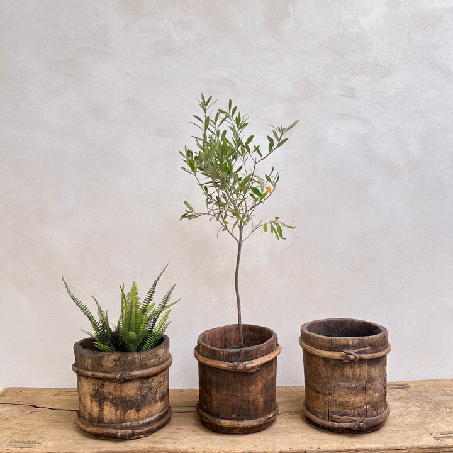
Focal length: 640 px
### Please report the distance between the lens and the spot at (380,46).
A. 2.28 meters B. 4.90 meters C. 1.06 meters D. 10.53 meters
A

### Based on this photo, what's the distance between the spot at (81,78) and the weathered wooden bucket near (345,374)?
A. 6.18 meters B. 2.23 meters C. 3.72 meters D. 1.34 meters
D

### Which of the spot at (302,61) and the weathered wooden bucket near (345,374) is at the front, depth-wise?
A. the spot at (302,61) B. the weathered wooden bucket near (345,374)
B

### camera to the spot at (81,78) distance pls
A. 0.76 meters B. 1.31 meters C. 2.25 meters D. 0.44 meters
C

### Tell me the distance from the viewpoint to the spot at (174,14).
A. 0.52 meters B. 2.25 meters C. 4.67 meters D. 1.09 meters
B

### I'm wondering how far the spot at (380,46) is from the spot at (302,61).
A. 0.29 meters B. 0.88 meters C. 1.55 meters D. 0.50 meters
A

